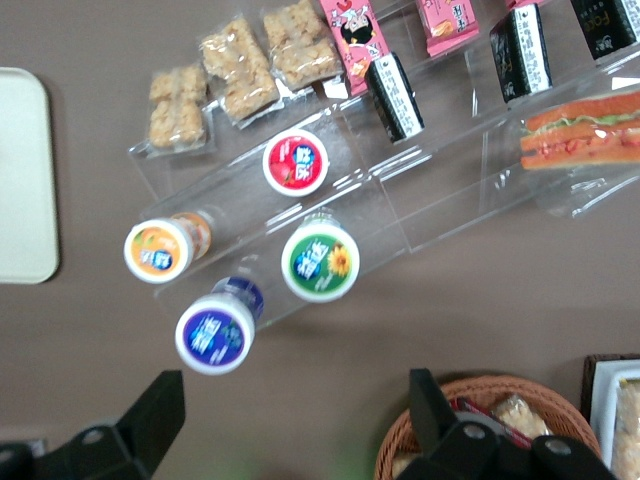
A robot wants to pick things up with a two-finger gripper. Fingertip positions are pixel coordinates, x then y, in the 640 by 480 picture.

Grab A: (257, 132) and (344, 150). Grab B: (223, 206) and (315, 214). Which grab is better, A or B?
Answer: A

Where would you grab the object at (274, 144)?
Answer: [[251, 162], [345, 167]]

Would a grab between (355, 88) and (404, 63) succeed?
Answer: Yes

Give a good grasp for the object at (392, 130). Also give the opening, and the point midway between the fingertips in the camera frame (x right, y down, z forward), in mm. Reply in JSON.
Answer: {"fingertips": [[366, 114], [416, 93]], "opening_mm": 52, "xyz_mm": [64, -131, 368]}

